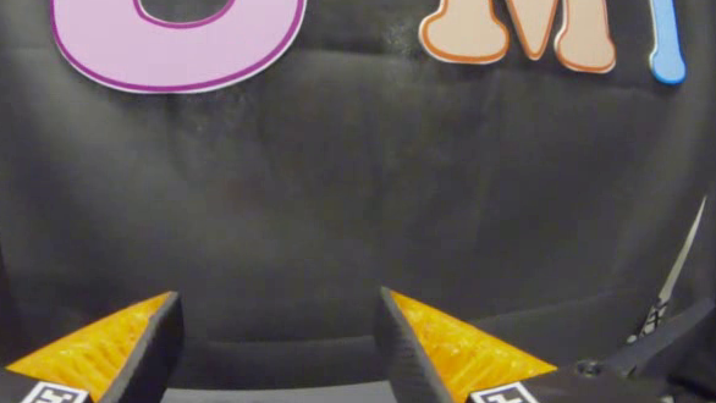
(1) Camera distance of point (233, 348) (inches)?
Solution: Approx. 17.2 inches.
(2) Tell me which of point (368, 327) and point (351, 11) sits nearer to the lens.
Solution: Point (351, 11).
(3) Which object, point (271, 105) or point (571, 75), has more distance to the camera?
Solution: Point (571, 75).
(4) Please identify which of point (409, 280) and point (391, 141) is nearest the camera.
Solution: Point (391, 141).
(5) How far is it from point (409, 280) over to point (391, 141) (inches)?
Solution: Approx. 7.4 inches.
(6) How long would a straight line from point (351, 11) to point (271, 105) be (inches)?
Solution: Approx. 4.8 inches.
